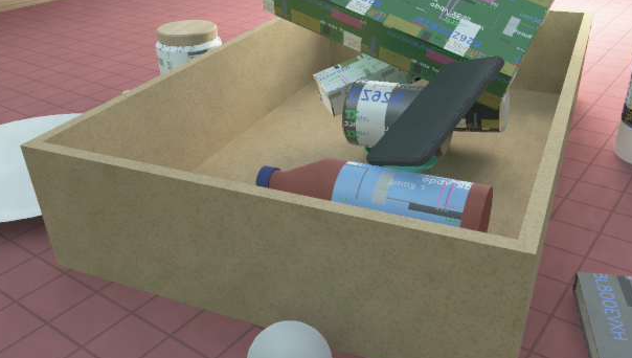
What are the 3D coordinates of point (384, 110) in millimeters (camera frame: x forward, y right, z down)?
(628, 72, -72)

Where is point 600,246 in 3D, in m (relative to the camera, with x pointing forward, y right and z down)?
(0.537, 0.260, 0.062)

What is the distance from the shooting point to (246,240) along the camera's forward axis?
425mm

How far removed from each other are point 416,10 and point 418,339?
0.37 meters

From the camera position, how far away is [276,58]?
0.83m

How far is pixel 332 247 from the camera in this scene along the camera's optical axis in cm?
39.4

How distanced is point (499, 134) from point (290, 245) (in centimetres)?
43.3

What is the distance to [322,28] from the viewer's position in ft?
2.21

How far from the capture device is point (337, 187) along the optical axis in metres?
0.52

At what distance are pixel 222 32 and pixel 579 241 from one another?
0.88 m

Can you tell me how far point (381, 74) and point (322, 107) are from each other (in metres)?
0.16

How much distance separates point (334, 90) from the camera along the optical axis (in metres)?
0.70

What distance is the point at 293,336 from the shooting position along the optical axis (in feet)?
1.22

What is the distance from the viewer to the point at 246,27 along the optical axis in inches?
49.45

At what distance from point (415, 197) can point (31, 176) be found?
0.32 meters

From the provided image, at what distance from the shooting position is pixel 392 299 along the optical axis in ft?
1.29

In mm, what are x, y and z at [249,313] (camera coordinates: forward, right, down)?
(461, -52, 105)
